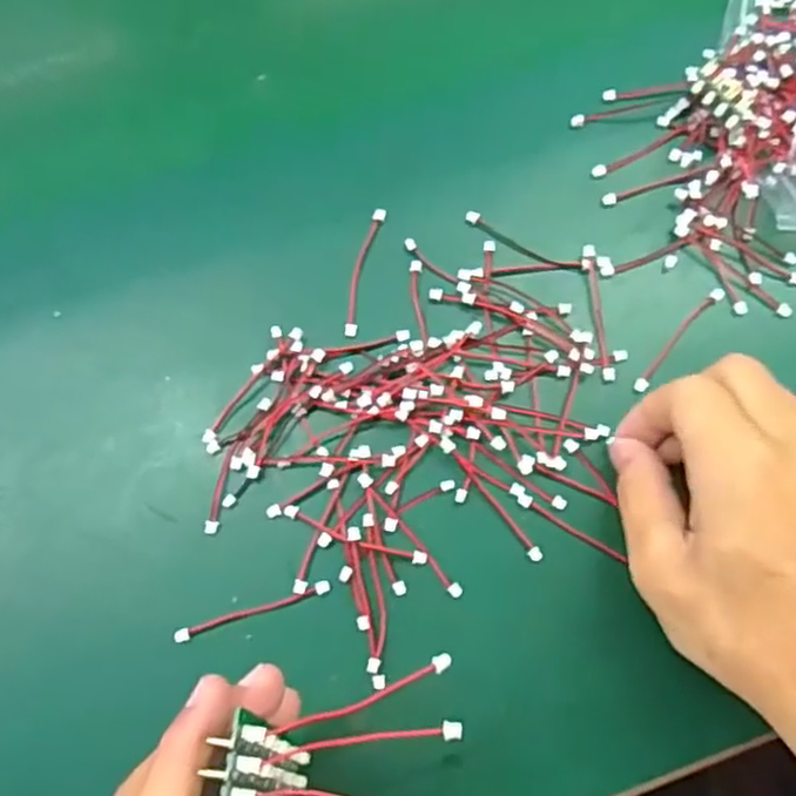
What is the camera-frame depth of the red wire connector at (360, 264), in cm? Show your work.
Edge pixels: (378, 209), (346, 338)
Real span across the view ~ 5.6 cm
Span in pixels = sqrt((378 - 346)**2 + (338 - 209)**2) = 133 px
Focal length ~ 800 px
Distance from the camera = focal length * real span / span in pixels = 800 * 5.6 / 133 = 33.7 cm
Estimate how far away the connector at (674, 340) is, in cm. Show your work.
Edge pixels: (720, 289), (634, 392)
Real span across the view ~ 5.5 cm
Span in pixels = sqrt((720 - 634)**2 + (392 - 289)**2) = 134 px
Distance from the camera = focal length * real span / span in pixels = 800 * 5.5 / 134 = 32.8 cm
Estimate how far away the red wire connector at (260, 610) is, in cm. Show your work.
Edge pixels: (172, 638), (330, 585)
Real span across the view ~ 6.1 cm
Span in pixels = sqrt((330 - 172)**2 + (638 - 585)**2) = 167 px
Distance from the camera = focal length * real span / span in pixels = 800 * 6.1 / 167 = 29.2 cm
